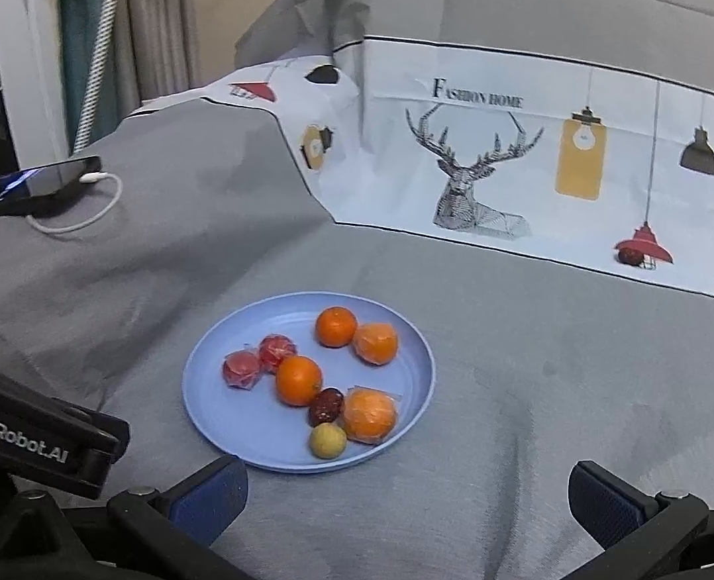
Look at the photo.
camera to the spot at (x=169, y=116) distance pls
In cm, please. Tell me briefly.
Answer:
That's 51.6 centimeters.
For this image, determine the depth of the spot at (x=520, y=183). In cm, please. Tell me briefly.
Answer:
I'd estimate 63.5 centimeters.
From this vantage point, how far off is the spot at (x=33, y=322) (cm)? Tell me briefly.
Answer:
29.1 centimeters or so.
